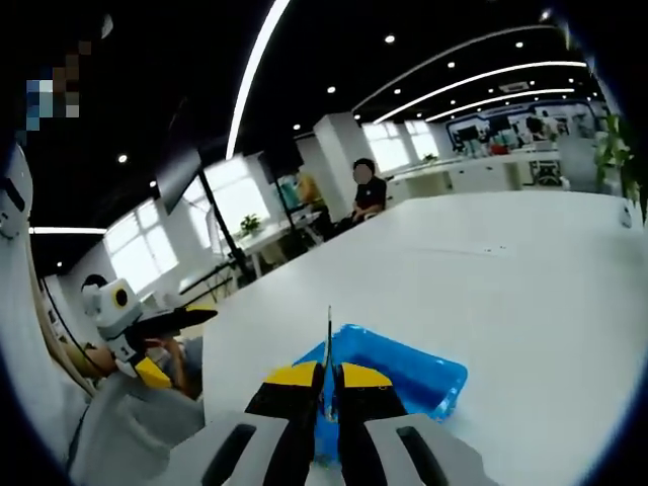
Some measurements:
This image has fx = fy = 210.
Question: Please tell me whether point x=397, y=82 or point x=315, y=377 is farther from the camera. Tell me briefly.
Answer: Between point x=397, y=82 and point x=315, y=377, the greater distance from the camera belongs to point x=397, y=82.

Question: Checking: how far is point x=299, y=378 from point x=222, y=366? Tell me briefly.
Answer: The straight-line distance between point x=299, y=378 and point x=222, y=366 is 14.2 inches.

Question: Okay, point x=426, y=342 versus point x=222, y=366: which one's closer to the camera? Tell me briefly.
Answer: Of point x=426, y=342 and point x=222, y=366, the camera is closer to point x=426, y=342.

Question: Determine the distance from point x=214, y=174 to point x=315, y=377. Tell me briefly.
Answer: Point x=214, y=174 and point x=315, y=377 are 175.2 inches apart.

Question: Checking: how far is point x=214, y=174 from my camera right now? Tell me briefly.
Answer: Along the camera's viewing axis, point x=214, y=174 is 139.8 inches out.

Question: Is point x=387, y=167 in excess of 300 inches from the lens? (Y/N)
Answer: N.

